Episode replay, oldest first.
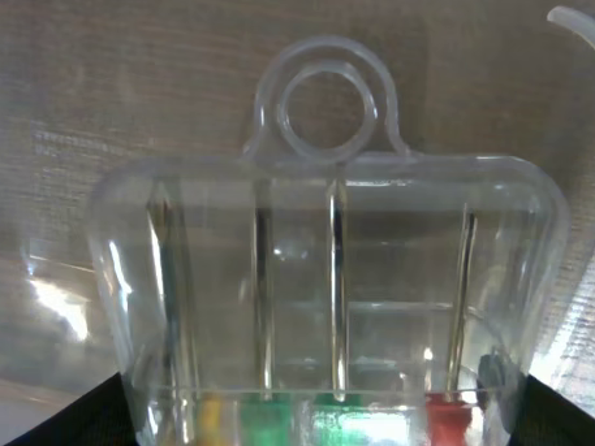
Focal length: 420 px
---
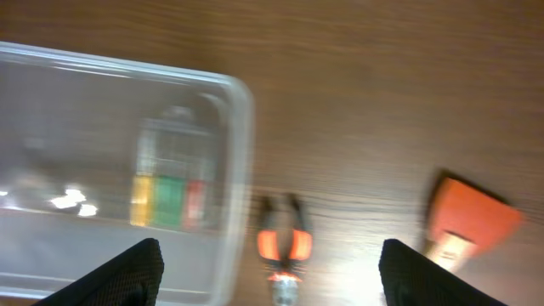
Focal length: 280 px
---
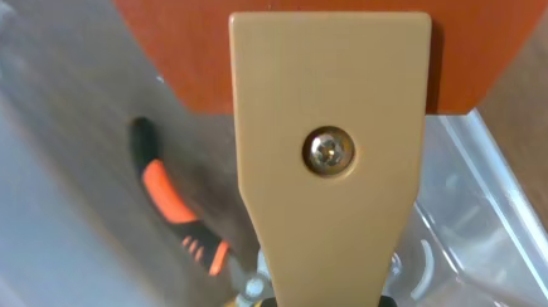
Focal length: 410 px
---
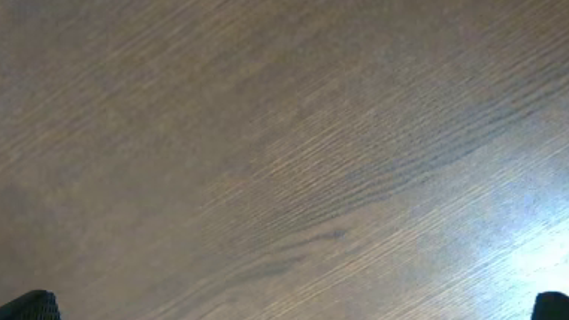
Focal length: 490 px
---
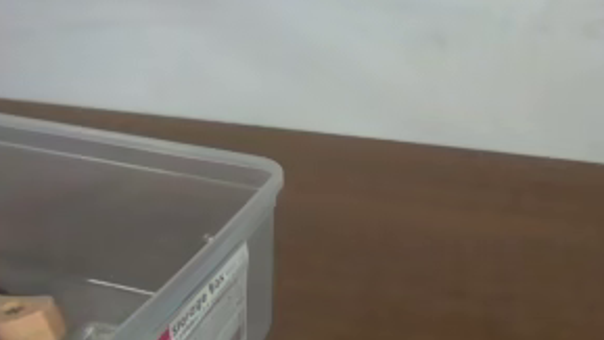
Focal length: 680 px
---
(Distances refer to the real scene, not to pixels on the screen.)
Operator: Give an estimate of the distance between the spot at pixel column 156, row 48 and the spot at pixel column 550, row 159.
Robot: About 38.1 centimetres, straight-line.
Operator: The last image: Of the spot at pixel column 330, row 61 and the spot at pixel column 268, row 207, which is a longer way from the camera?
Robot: The spot at pixel column 330, row 61 sits farther back.
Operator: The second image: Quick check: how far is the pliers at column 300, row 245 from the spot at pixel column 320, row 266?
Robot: ~4.8 centimetres
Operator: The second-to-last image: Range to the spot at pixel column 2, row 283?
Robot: 38.3 centimetres from the camera.
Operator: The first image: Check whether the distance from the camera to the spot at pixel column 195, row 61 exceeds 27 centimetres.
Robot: No
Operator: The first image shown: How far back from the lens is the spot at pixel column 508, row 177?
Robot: Around 11.1 centimetres.
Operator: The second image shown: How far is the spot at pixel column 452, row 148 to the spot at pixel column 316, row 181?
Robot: About 14.9 centimetres.
